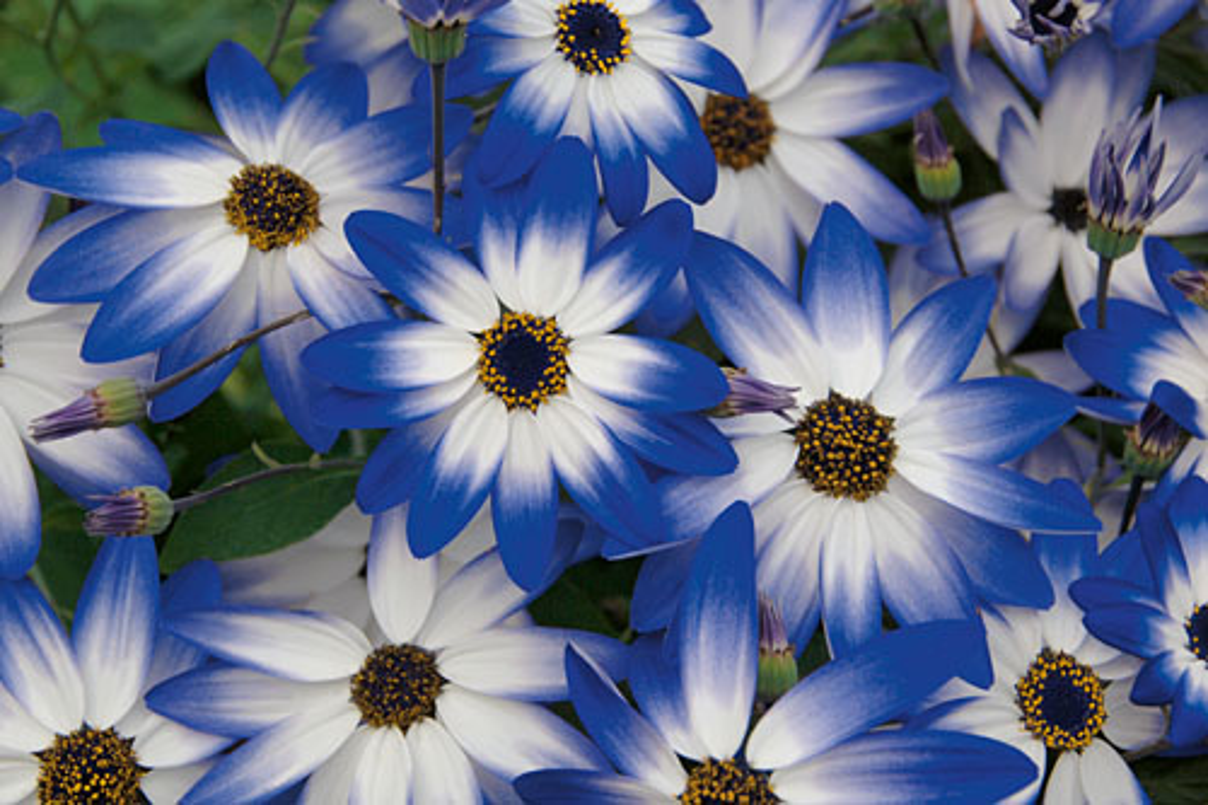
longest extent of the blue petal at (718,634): 3 cm
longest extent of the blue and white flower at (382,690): 6 cm
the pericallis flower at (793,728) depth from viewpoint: 26 cm
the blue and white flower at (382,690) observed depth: 27 cm
